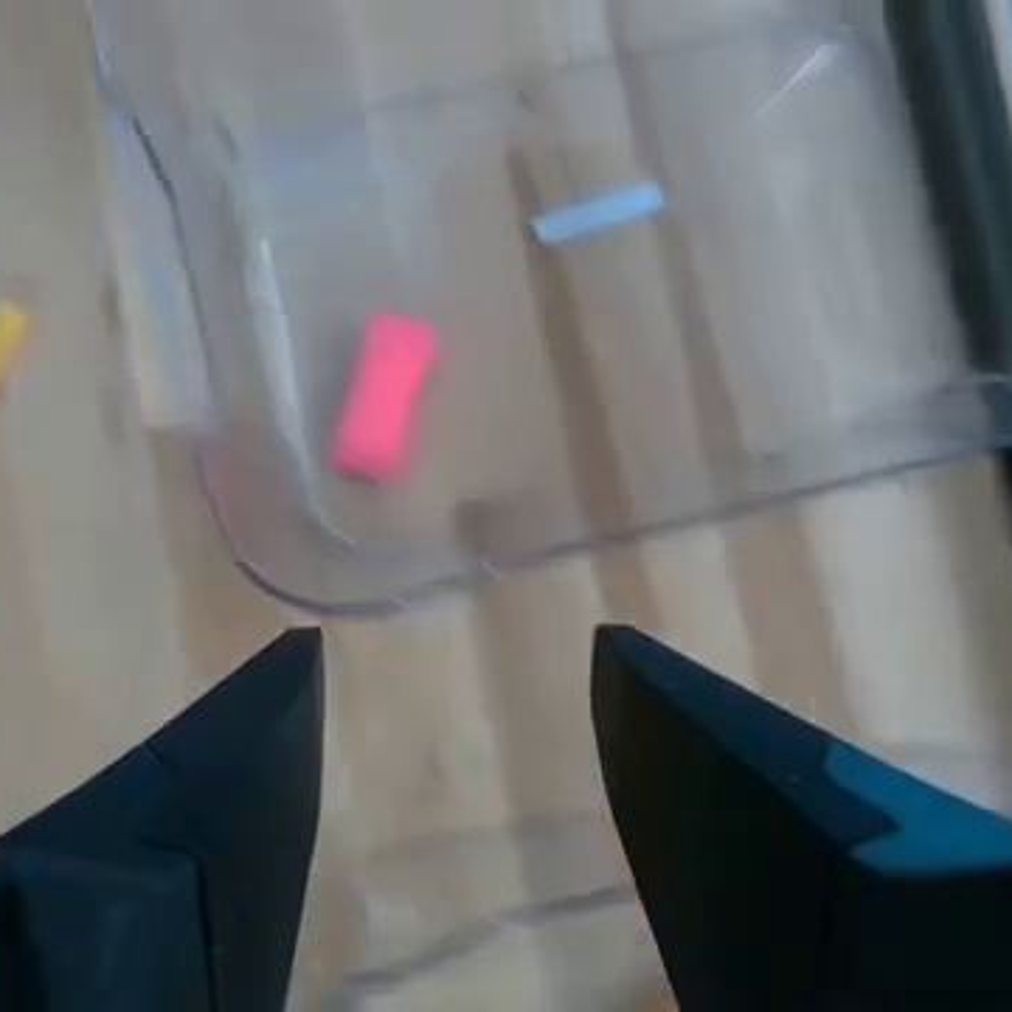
length the pink eraser at pixel (x=375, y=437) please
1) 5.4 centimetres
2) 33.3 centimetres
3) 18.2 centimetres
4) 9.9 centimetres
1
I'm about to grab the pink eraser at pixel (x=375, y=437). How wide is it?
2.2 centimetres
depth from camera for the pink eraser at pixel (x=375, y=437)
1) 52.0 centimetres
2) 161.7 centimetres
3) 29.5 centimetres
4) 91.7 centimetres
3
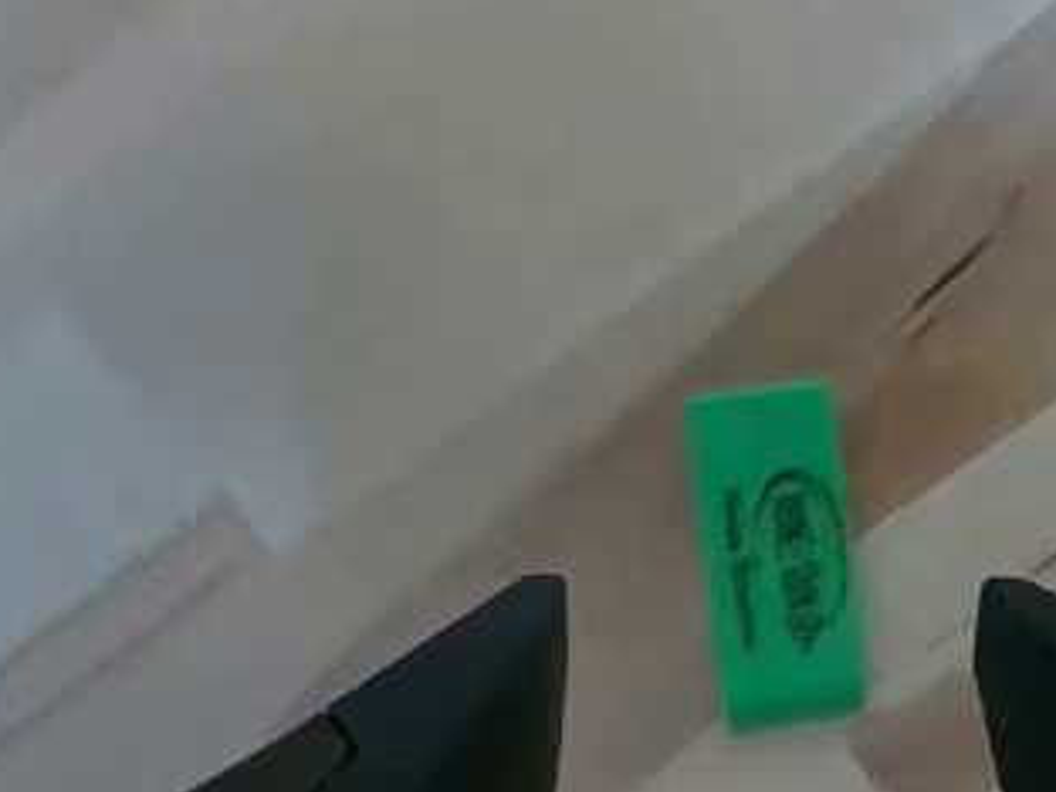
length the green eraser please
1) 8.7 centimetres
2) 2.5 centimetres
3) 4.6 centimetres
3
I'm about to grab the green eraser. How wide is it?
1) 1.9 centimetres
2) 3.8 centimetres
1
depth from camera for the green eraser
1) 8.4 centimetres
2) 14.1 centimetres
2
